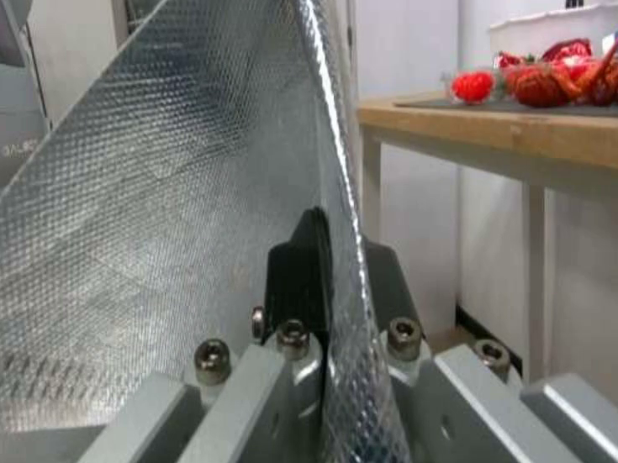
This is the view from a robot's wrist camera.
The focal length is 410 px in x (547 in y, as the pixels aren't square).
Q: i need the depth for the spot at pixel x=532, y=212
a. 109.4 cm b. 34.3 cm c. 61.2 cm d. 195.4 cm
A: a.
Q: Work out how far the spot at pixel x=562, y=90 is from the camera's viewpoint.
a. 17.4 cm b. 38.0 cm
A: b.
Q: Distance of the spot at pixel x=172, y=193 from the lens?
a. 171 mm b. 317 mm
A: a.
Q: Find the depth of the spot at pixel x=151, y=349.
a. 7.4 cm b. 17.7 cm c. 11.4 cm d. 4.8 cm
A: b.
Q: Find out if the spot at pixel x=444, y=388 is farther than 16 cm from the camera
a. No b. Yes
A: a.
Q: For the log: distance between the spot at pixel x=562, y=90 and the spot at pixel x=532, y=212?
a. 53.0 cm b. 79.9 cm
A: b.
